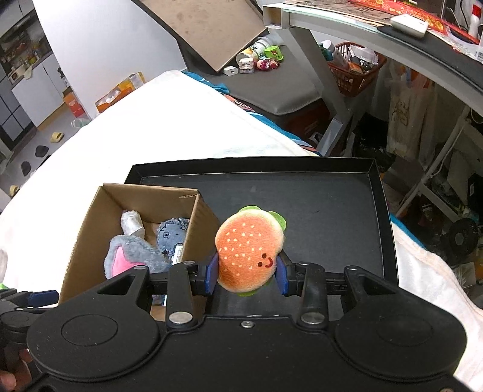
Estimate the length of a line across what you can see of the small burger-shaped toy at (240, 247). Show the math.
Real size ≈ 3.7 cm
Edges: (215, 240), (275, 259)
Apparent size = √((275 - 215)² + (259 - 240)²) = 63 px
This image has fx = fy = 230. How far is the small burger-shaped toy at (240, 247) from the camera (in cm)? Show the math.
Depth = focal length · real size / apparent size = 230 · 3.7 / 63 = 13.5 cm
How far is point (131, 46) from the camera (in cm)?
113.9
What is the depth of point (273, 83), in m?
0.58
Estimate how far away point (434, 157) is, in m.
0.45
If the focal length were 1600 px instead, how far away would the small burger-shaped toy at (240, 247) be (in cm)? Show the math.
Depth = focal length · real size / apparent size = 1600 · 3.7 / 63 = 94.0 cm
